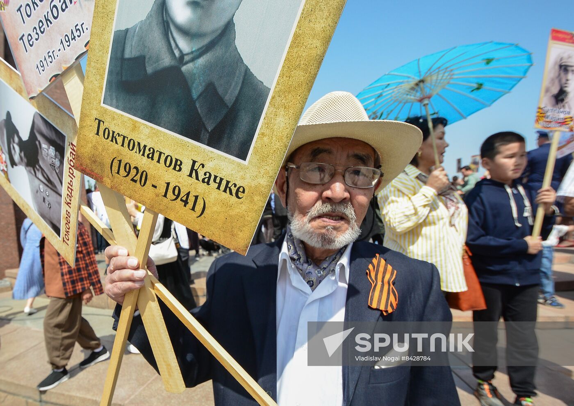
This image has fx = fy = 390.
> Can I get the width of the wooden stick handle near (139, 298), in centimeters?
4.1 centimeters
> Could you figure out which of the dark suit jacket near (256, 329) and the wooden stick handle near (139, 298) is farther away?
The dark suit jacket
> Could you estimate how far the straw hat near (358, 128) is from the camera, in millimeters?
688 millimeters
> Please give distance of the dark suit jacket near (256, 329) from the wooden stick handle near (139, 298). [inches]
8.4 inches
